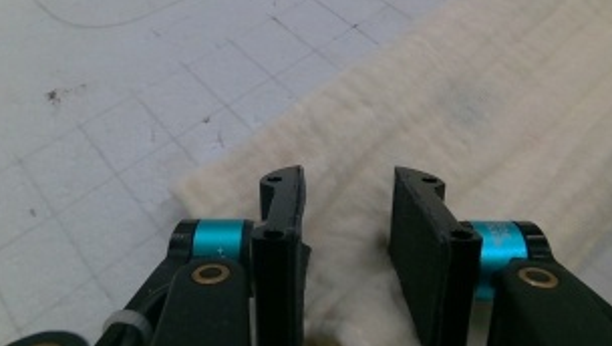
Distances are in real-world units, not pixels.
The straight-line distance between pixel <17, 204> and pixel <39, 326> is 3.8cm.
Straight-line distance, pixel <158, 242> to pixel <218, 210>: 2.3cm.
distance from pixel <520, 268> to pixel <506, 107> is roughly 7.7cm
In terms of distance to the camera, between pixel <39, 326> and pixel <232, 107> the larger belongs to pixel <232, 107>.
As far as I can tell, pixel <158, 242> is 11.7cm from the camera.
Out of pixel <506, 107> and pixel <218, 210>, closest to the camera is pixel <218, 210>.
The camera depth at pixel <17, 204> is 12.3cm.
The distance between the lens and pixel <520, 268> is 7.0cm.
